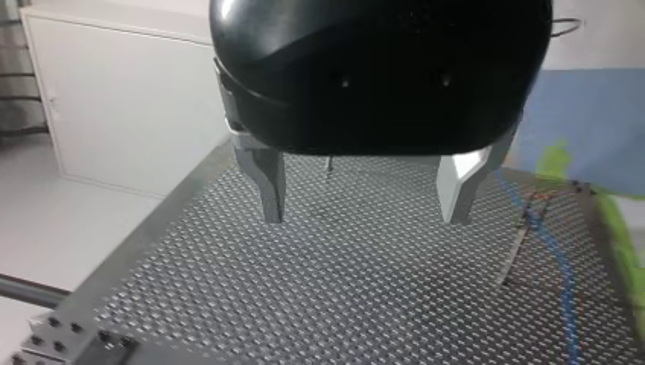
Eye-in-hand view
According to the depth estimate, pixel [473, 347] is 61.8 cm from the camera.
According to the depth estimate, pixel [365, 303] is 66.3 cm from the camera.
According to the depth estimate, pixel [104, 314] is 60.0 cm from the camera.
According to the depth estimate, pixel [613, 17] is 115.4 cm from the camera.
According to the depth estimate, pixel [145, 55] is 162.6 cm from the camera.
